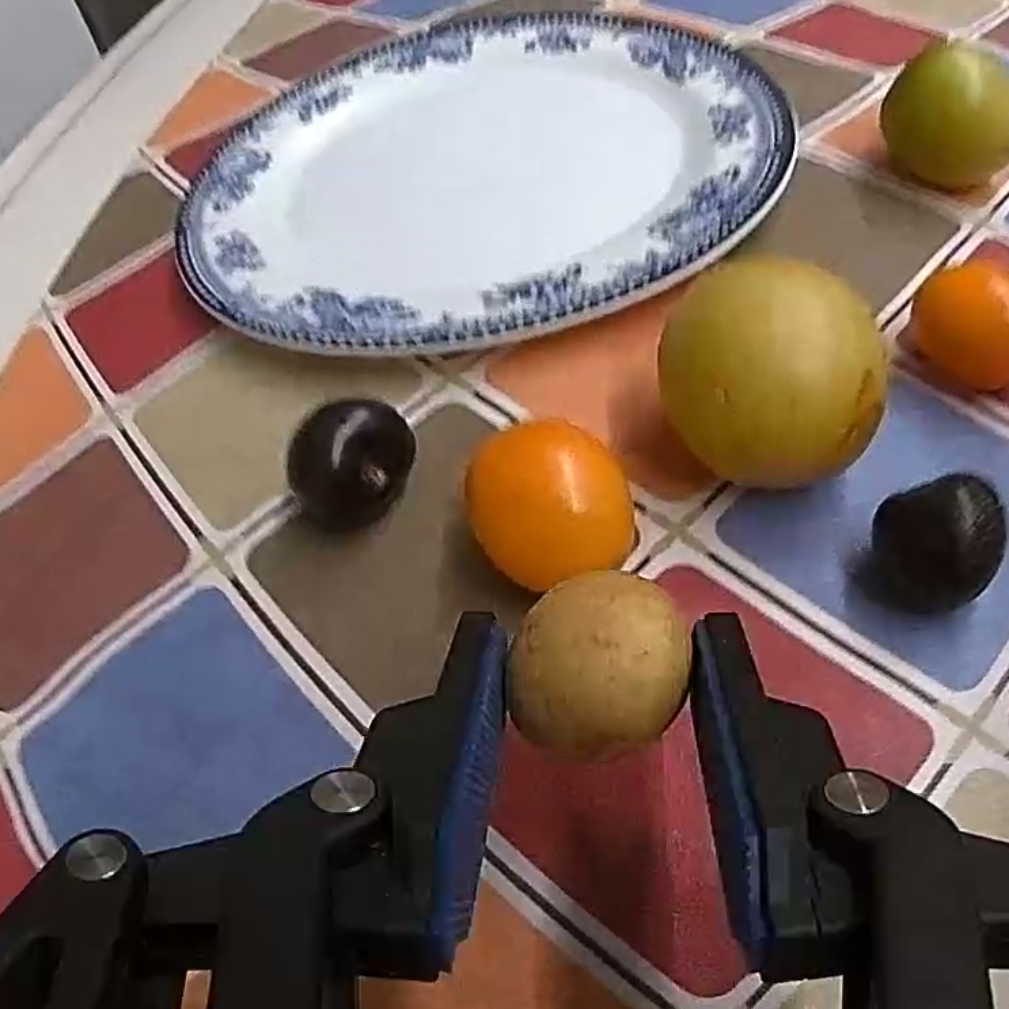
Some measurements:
### To set a block down between the orange at pixel (550, 511) and the big yellow-green fruit at pixel (769, 352) in the image, which side of the orange at pixel (550, 511) should it go on, left or right?
1: right
2: left
1

### Is it wrong to say the big yellow-green fruit at pixel (769, 352) isn't to the left of the orange at pixel (550, 511)?
1: yes
2: no
2

